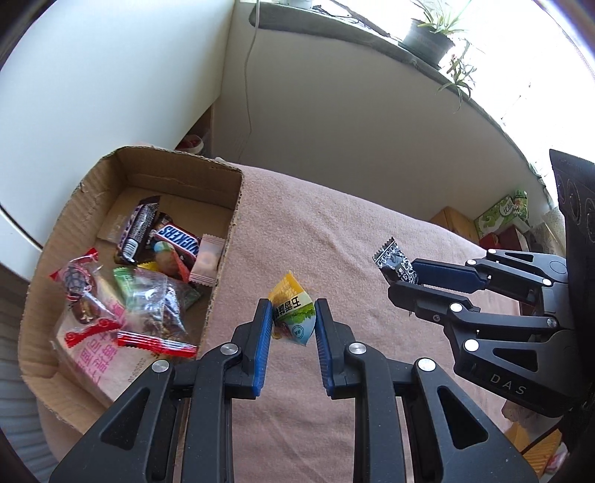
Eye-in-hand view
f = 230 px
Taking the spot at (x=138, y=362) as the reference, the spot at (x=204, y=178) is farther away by 0.094 m.
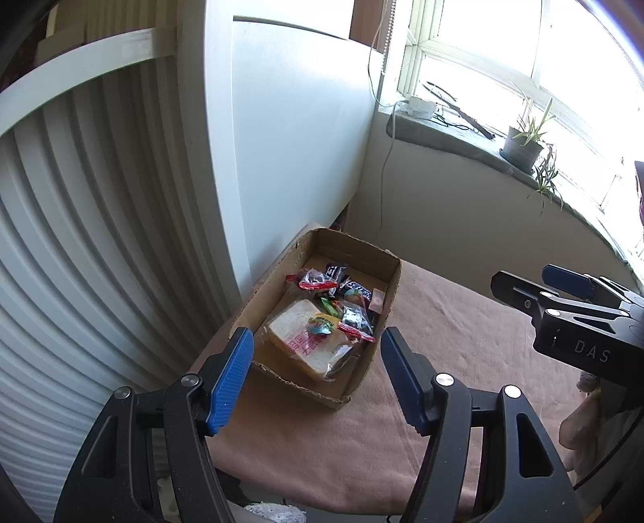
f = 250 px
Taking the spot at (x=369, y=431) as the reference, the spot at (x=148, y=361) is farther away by 0.116 m.
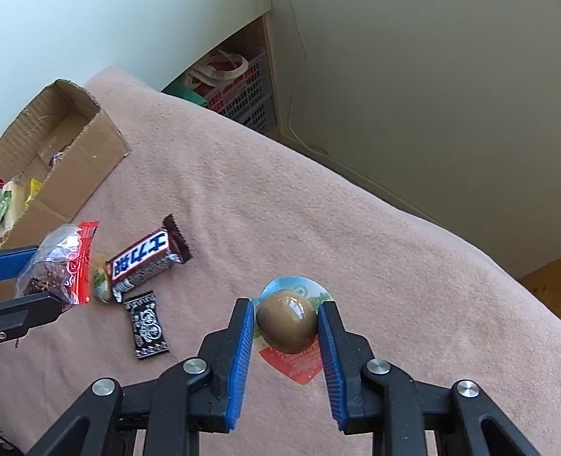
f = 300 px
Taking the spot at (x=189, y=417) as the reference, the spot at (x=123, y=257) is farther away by 0.152 m.
